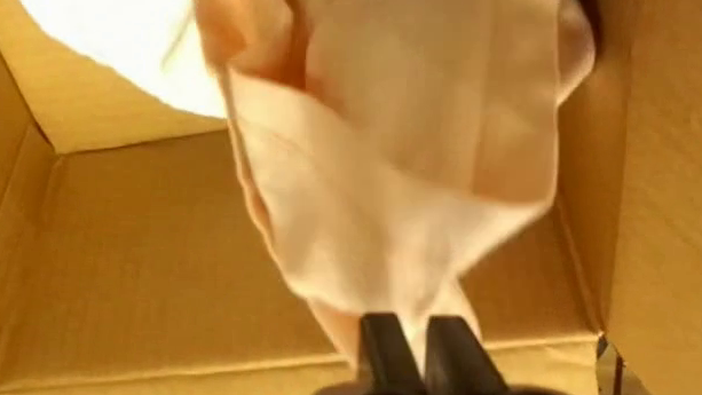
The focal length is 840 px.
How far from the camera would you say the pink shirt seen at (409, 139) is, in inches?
7.4
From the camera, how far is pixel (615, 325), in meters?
0.337
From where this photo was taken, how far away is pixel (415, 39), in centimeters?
19.2
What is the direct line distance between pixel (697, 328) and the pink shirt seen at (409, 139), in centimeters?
14.4
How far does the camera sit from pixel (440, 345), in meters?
0.160
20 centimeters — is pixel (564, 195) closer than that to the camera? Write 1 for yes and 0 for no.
0
